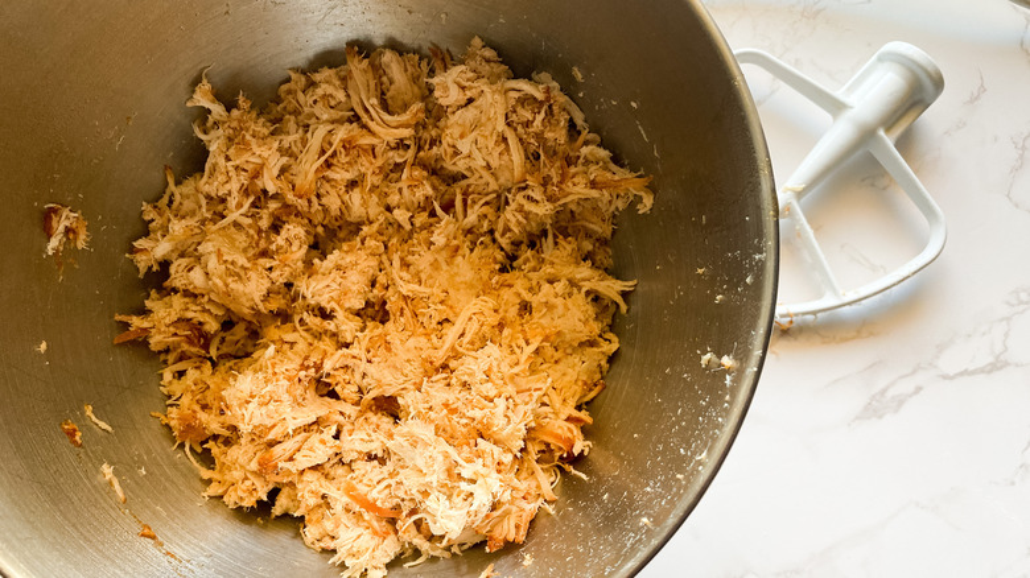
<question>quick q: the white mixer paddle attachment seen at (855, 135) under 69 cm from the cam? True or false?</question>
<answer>True</answer>
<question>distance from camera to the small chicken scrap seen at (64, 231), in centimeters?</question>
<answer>27.8 cm</answer>
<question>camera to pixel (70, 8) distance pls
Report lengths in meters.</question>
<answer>0.262 m</answer>
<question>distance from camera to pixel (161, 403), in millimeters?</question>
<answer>295 mm</answer>
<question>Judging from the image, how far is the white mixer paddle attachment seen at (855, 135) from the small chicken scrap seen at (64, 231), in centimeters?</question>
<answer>30.0 cm</answer>
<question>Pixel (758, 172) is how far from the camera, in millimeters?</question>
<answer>244 mm</answer>
